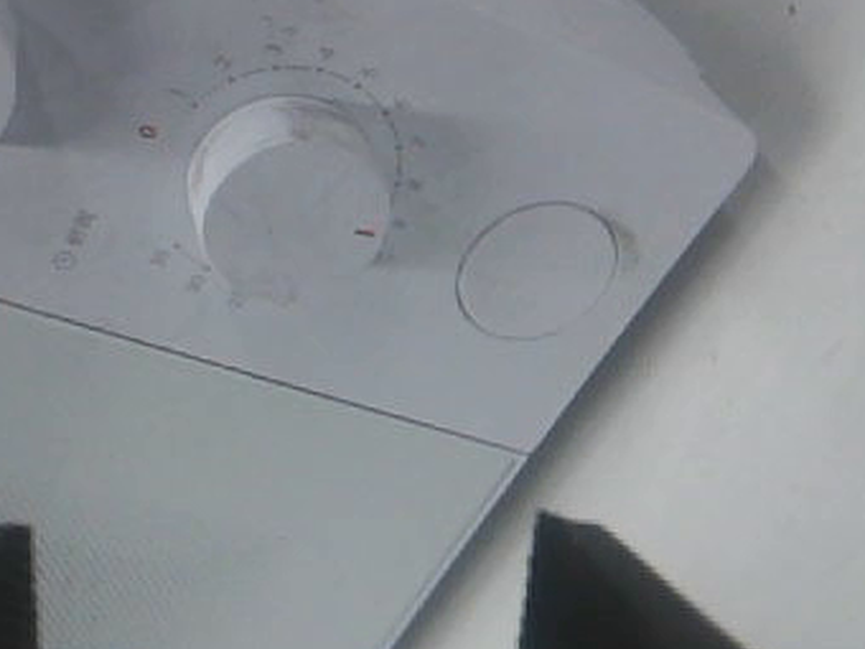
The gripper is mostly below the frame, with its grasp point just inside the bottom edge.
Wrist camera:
Query: For the next grasp on the button located at [540, 273], shift left or shift right? Reply in plain English.
Result: Looks like right.
Query: How much approach distance remains between the fingertips and the button located at [540, 273] (inches)? Reply in plain English.
Result: 6.0 inches.
